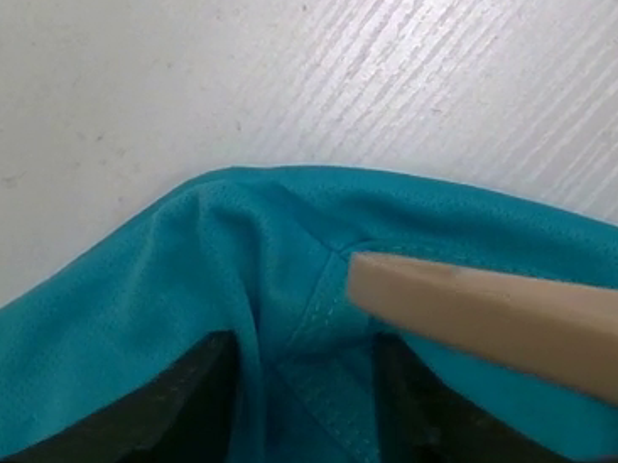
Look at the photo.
Q1. Next: depth of the spot at pixel (x=142, y=350) minus depth of the spot at pixel (x=220, y=413). [inches]
A1. 0.9

Q2. From where this photo was taken, how far away is the spot at pixel (x=151, y=326), in inches?
A2. 6.0

Q3. Which would the camera see as farther away: the spot at pixel (x=215, y=196) or the spot at pixel (x=183, y=431)?
A3. spot at pixel (x=215, y=196)

Q4. Let me check the distance from the spot at pixel (x=353, y=206) to the spot at pixel (x=215, y=196). [inches]
A4. 1.2

Q5. Say the depth of the spot at pixel (x=372, y=384). [inches]
A5. 5.8

Q6. How far into the scene is the spot at pixel (x=353, y=206), counting from the camera, in inches?
A6. 5.7

Q7. What distance is there between the spot at pixel (x=372, y=384) and the spot at pixel (x=142, y=350), in inches?
A7. 2.1

